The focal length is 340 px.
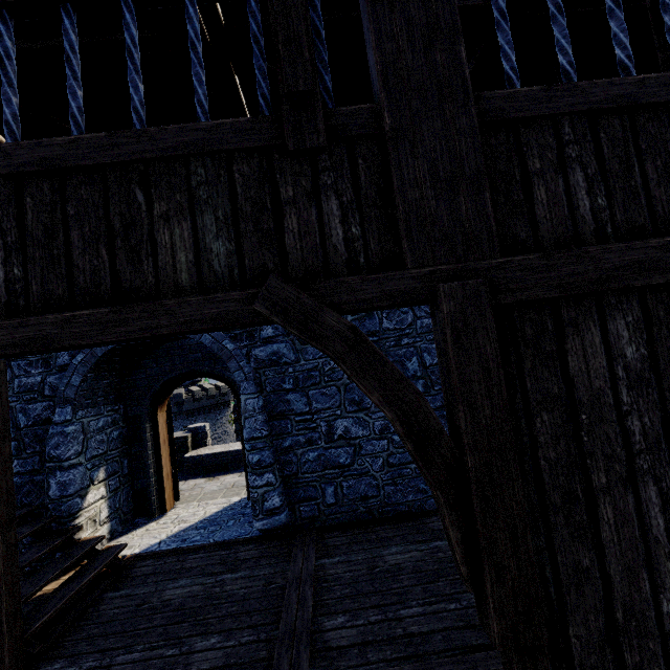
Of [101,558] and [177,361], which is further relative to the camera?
[177,361]

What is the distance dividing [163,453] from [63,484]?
1.92m

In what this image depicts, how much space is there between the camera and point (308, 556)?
4.83m

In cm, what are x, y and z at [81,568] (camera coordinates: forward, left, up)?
(474, 359, -331)

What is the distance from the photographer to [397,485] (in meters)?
5.75

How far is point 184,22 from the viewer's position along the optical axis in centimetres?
294

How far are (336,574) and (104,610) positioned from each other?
3.00m

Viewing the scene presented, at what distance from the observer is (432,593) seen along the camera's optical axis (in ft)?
12.6

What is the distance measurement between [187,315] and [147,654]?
4.13 meters

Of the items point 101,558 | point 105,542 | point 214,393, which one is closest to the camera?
point 101,558

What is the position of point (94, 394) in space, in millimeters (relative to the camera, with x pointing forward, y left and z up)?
(6137, 4401, -1084)

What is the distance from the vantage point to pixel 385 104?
66.9 inches

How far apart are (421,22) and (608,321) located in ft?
5.95

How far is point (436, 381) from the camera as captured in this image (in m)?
5.89

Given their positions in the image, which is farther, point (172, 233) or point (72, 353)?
point (72, 353)

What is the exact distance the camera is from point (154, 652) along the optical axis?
3516 mm

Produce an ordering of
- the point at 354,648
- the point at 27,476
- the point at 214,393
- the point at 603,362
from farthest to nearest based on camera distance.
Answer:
the point at 214,393 > the point at 27,476 > the point at 354,648 > the point at 603,362

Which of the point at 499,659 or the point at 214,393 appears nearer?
the point at 499,659

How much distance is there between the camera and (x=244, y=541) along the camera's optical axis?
5559 millimetres

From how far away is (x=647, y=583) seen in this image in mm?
1589

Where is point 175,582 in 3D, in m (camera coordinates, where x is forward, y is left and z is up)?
(4.69, 2.23, -3.46)

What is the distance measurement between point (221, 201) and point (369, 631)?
13.7 feet

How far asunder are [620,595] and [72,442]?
6985mm
